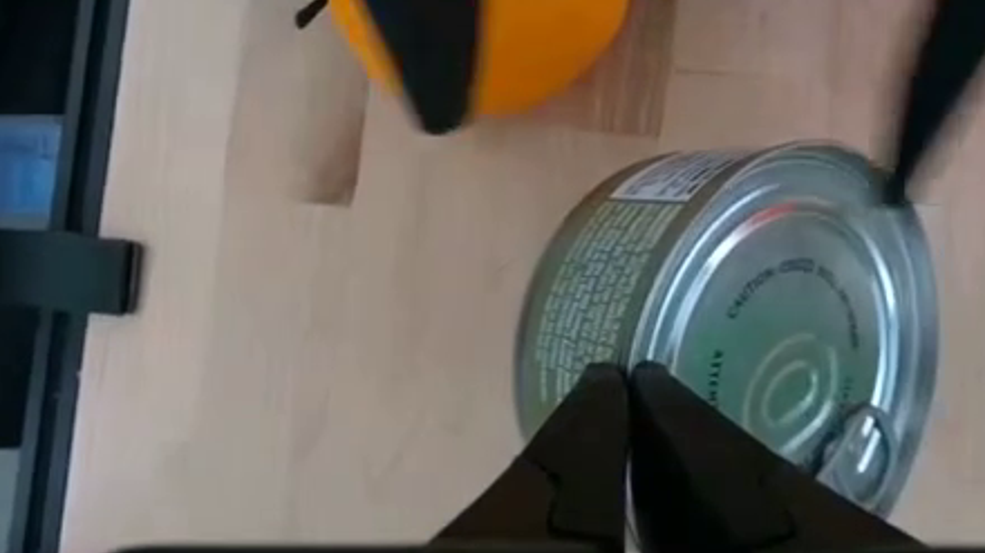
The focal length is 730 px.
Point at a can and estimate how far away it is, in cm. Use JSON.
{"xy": [733, 267], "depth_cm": 11.0}
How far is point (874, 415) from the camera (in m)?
0.124
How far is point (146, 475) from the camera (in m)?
0.237
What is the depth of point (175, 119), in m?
0.241
